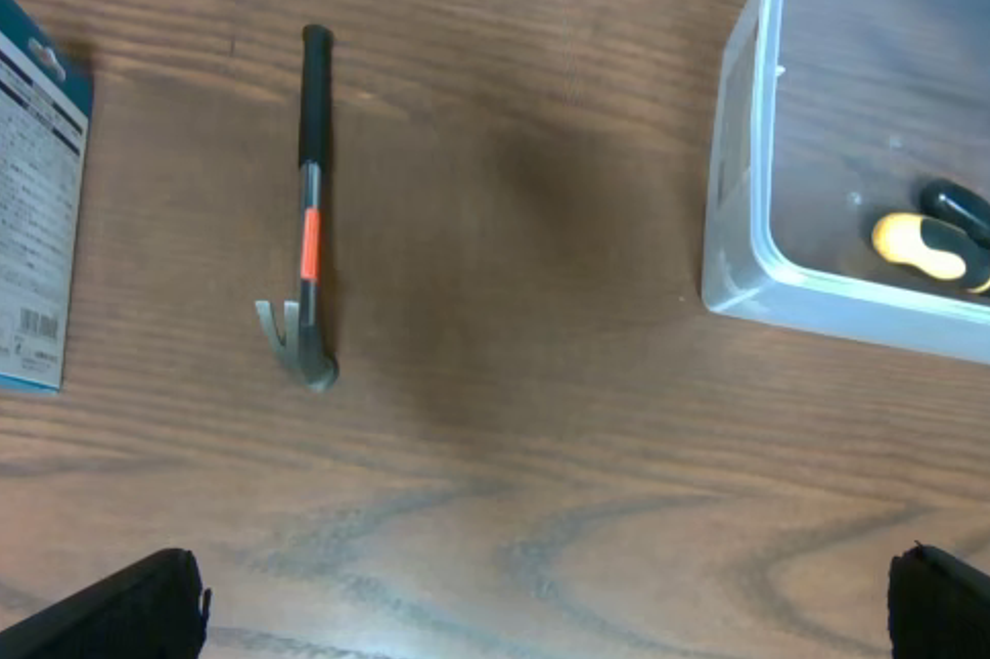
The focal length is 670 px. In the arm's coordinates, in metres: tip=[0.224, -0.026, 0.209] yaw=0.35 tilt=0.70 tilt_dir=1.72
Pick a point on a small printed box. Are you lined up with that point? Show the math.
Small printed box: pixel (1, 97)
Spot straight below the gripper: (487, 524)
Gap right in the image ≈ -0.195 m
Gap up in the image ≈ 0.161 m
Image right, in the arm's axes = (cos(yaw), sin(yaw)) = (cos(0.35), sin(0.35)) = (0.939, 0.343)
Image up, in the arm's axes = (-sin(yaw), cos(yaw)) = (-0.343, 0.939)
Move = gap right × image right + gap up × image up = -0.195 × (0.939, 0.343) + 0.161 × (-0.343, 0.939) = (-0.238, 0.084) m
Target = tip + move = (0.224, -0.026) + (-0.238, 0.084) = (-0.014, 0.058) m
Length of the move = √((-0.238)² + 0.084²) = 0.252 m
Lined up (within 0.02 m)? 0.252 ≥ 0.02, so no
